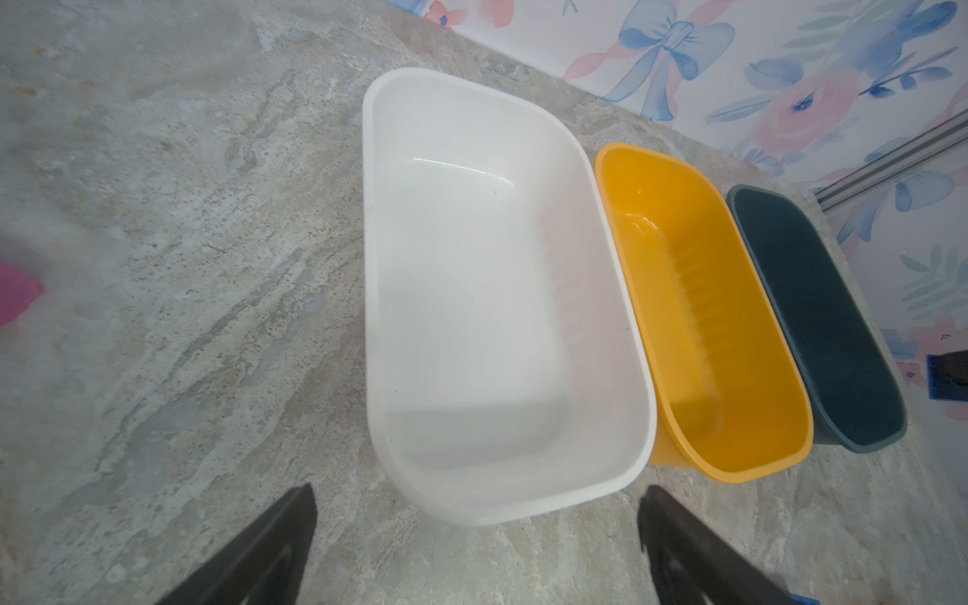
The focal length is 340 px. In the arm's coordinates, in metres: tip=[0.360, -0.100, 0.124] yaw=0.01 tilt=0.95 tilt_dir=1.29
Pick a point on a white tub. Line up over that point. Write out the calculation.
White tub: pixel (512, 394)
Where the gripper would land: (428, 499)
Gap right in the image ≈ 0.073 m
Gap up in the image ≈ 0.055 m
Image right, in the arm's axes = (cos(yaw), sin(yaw)) = (cos(0.01), sin(0.01)) = (1.000, 0.010)
Image up, in the arm's axes = (-sin(yaw), cos(yaw)) = (-0.010, 1.000)
Move = gap right × image right + gap up × image up = 0.073 × (1.000, 0.010) + 0.055 × (-0.010, 1.000) = (0.072, 0.056) m
Target = tip + move = (0.360, -0.100) + (0.072, 0.056) = (0.432, -0.044) m
Length of the move = √(0.072² + 0.056²) = 0.091 m
Lined up before the move (within 0.02 m)? 0.091 ≥ 0.02, so no
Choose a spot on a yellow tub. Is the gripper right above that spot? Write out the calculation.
Yellow tub: pixel (734, 402)
Where the gripper would land: (428, 499)
Gap right in the image ≈ 0.289 m
Gap up in the image ≈ 0.062 m
Image right, in the arm's axes = (cos(yaw), sin(yaw)) = (cos(0.01), sin(0.01)) = (1.000, 0.010)
Image up, in the arm's axes = (-sin(yaw), cos(yaw)) = (-0.010, 1.000)
Move = gap right × image right + gap up × image up = 0.289 × (1.000, 0.010) + 0.062 × (-0.010, 1.000) = (0.288, 0.065) m
Target = tip + move = (0.360, -0.100) + (0.288, 0.065) = (0.648, -0.035) m
Length of the move = √(0.288² + 0.065²) = 0.295 m
Lined up (within 0.02 m)? 0.295 ≥ 0.02, so no
